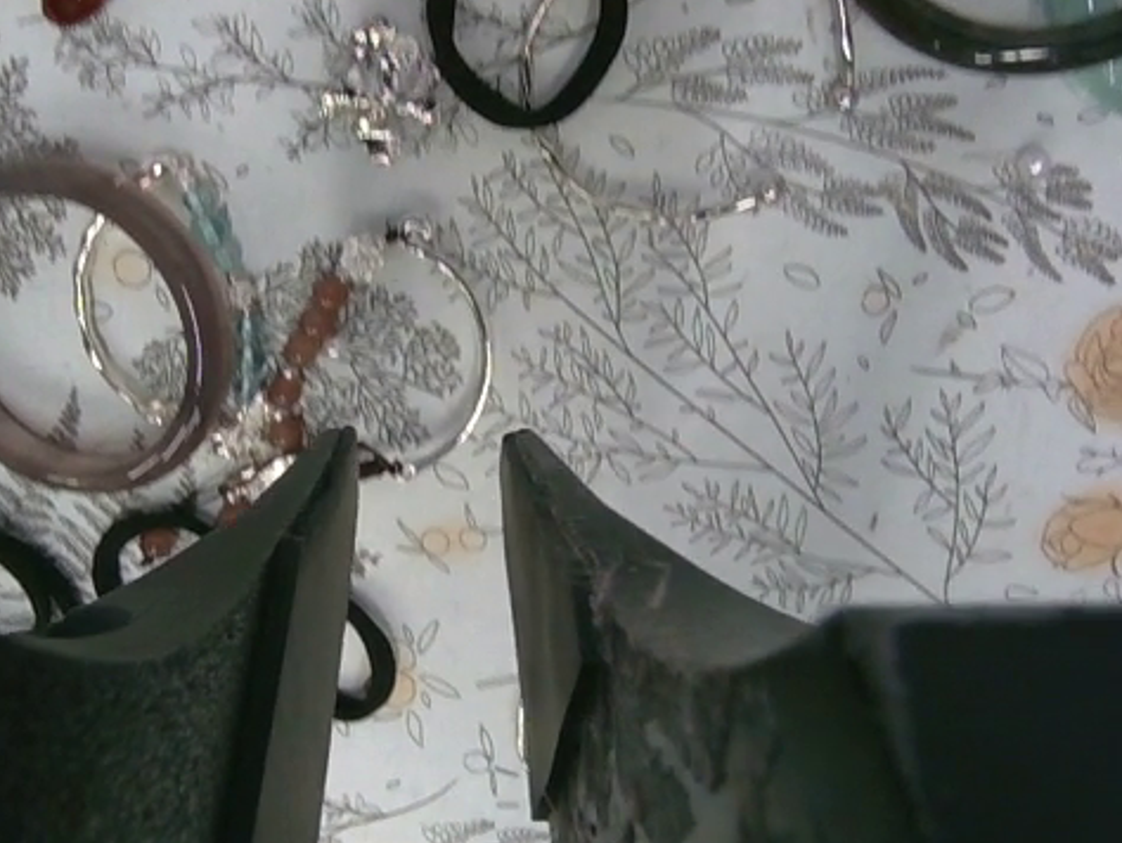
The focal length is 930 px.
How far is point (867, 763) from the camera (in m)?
0.031
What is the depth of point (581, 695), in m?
0.066
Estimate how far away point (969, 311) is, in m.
0.195
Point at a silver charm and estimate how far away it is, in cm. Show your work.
Position in the image: (387, 95)
Opposite edges: (343, 53), (427, 129)
Size in the image = √((427 - 343)² + (129 - 53)²) = 113 px
Physical size ≈ 2.4 cm
Distance = focal length × physical size / size in the image = 930 × 2.4 / 113 = 19.8 cm
